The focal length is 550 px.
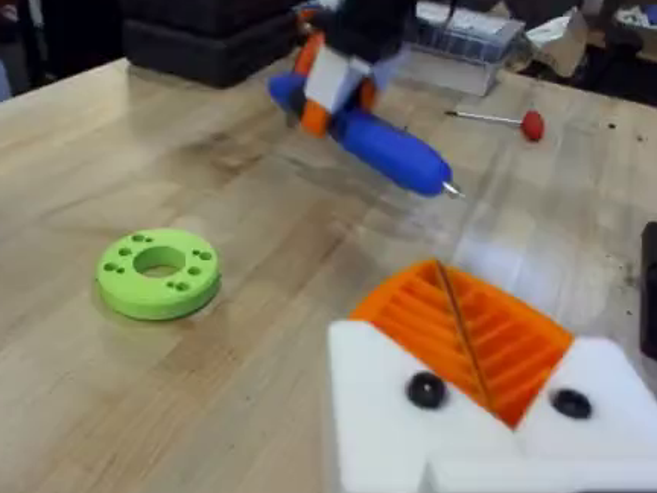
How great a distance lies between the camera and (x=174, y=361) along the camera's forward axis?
35.8 cm

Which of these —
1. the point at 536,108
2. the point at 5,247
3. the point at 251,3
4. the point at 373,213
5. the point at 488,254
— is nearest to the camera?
the point at 5,247

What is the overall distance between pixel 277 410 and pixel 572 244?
1.113ft

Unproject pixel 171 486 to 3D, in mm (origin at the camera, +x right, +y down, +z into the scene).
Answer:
(-84, 128, 290)

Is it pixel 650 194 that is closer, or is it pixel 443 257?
pixel 443 257

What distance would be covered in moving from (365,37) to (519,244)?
234 millimetres

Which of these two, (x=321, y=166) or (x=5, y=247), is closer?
(x=5, y=247)

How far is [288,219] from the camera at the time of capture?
1.667ft

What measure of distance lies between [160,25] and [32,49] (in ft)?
6.51

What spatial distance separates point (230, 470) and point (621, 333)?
0.32m

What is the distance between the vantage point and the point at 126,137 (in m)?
0.60

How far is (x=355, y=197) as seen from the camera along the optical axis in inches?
21.84

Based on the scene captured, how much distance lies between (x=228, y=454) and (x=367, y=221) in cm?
27.1

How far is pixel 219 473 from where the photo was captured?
0.982ft

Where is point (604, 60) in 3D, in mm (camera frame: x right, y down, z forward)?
(738, -498, 1531)

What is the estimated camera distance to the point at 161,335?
375 mm

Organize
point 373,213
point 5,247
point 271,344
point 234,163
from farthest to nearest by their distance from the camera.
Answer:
1. point 234,163
2. point 373,213
3. point 5,247
4. point 271,344

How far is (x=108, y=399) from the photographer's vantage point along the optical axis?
329 millimetres

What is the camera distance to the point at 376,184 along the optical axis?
1.901ft

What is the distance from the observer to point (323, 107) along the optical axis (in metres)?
0.46

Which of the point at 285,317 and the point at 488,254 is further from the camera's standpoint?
the point at 488,254

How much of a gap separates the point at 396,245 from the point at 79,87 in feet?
1.54

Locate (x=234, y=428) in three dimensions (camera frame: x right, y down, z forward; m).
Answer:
(-0.055, 0.108, 0.324)
